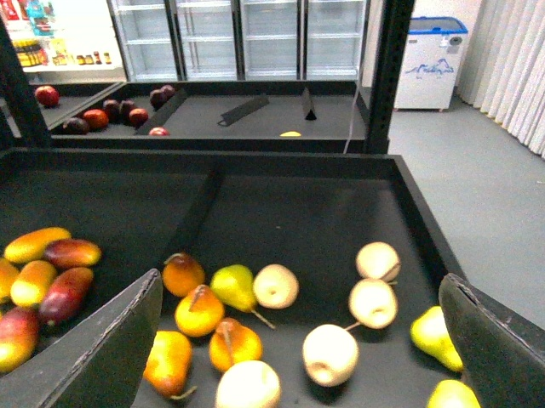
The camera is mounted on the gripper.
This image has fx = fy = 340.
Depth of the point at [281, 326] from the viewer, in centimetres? 56.1 cm
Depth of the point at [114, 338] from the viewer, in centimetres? 7.4 cm
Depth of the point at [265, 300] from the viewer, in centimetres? 57.0 cm
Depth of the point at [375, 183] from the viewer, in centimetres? 96.4 cm
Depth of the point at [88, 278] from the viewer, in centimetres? 63.5 cm
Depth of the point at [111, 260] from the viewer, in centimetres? 71.2 cm
